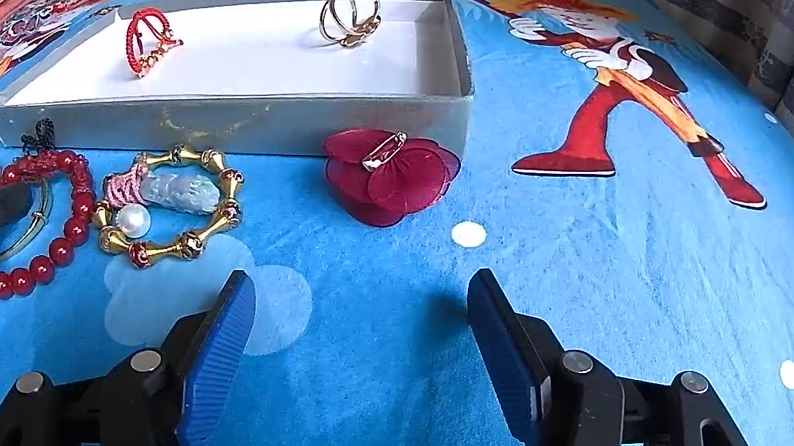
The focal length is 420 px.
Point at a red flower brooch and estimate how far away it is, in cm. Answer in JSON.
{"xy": [392, 172], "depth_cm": 14.6}
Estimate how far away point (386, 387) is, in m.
0.11
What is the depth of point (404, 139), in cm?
15.5
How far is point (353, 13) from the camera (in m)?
0.27
